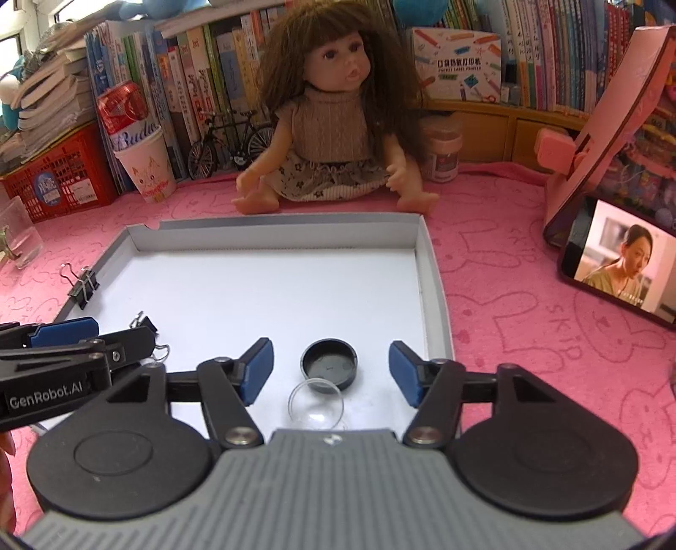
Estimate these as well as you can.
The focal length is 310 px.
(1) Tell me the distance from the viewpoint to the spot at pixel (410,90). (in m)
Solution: approx. 0.300 meters
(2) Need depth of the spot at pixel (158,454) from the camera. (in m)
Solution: approx. 0.045 meters
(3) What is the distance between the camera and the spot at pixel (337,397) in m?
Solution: approx. 0.176 meters
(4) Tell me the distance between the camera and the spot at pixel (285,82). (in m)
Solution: approx. 0.274 meters
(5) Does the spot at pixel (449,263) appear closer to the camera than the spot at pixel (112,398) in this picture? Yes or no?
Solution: no
